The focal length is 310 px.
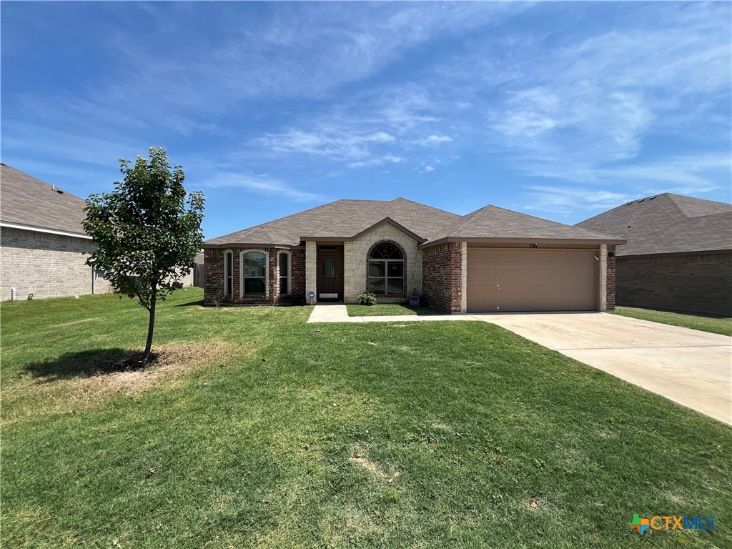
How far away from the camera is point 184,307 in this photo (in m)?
14.1

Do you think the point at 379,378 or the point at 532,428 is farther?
the point at 379,378

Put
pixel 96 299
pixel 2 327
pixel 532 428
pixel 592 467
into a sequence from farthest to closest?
pixel 96 299, pixel 2 327, pixel 532 428, pixel 592 467

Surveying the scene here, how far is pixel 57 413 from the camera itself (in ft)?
13.5

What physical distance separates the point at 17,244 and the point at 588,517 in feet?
70.5

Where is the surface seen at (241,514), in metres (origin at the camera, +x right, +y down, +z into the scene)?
(-0.99, 1.91, 2.46)

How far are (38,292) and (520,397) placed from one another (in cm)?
2098

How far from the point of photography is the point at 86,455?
10.5 feet

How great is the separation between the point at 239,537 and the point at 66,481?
1.89 meters

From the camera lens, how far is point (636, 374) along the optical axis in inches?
213

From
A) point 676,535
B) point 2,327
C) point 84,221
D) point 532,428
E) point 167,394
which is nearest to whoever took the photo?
point 676,535

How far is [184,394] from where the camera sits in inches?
184

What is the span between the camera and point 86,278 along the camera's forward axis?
17469 millimetres

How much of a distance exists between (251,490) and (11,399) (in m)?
4.57

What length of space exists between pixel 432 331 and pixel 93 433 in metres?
6.98

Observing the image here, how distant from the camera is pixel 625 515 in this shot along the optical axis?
2496mm

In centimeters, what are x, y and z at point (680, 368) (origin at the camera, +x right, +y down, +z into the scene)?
(582, 174, 572)

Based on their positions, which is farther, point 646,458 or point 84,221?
point 84,221

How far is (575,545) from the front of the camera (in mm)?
2219

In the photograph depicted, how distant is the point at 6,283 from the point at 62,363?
12.6 meters

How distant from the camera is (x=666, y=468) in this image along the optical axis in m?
3.02

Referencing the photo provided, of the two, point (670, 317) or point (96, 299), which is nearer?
point (670, 317)

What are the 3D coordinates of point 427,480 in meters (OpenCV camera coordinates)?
(0.57, 1.90, 2.85)
